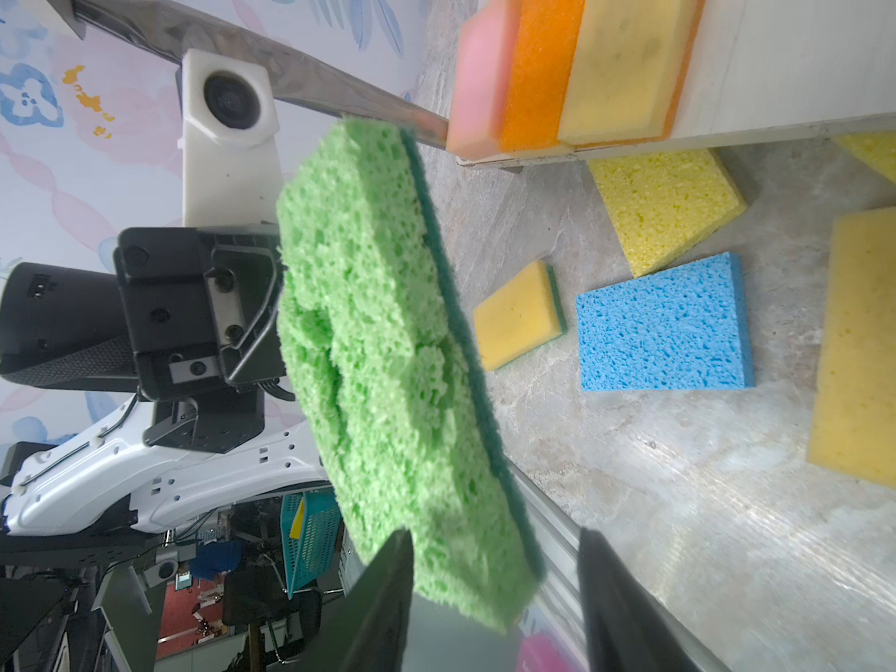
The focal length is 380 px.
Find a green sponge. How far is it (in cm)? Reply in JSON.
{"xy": [372, 323], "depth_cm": 9.5}
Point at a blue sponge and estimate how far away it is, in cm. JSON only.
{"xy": [663, 325], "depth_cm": 25.9}
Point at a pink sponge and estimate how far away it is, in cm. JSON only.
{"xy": [487, 36], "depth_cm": 30.2}
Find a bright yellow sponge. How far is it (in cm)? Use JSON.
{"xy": [670, 197], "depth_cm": 25.9}
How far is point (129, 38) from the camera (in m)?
0.23
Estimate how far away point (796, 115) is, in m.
0.16
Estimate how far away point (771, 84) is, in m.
0.17
